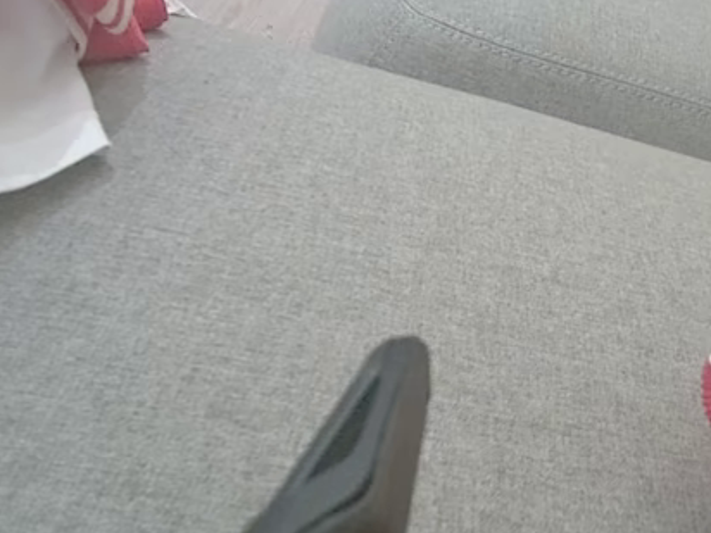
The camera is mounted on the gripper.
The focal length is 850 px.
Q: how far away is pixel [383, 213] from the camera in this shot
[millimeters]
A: 276 millimeters, roughly.
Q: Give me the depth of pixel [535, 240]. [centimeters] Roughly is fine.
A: Somewhere near 28 centimeters.
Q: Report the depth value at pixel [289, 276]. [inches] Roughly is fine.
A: That's 10 inches.
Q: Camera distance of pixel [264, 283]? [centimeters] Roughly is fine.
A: Estimated at 24 centimeters.
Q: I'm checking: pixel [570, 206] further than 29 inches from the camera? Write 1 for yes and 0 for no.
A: 0
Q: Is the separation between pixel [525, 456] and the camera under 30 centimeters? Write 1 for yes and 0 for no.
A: 1
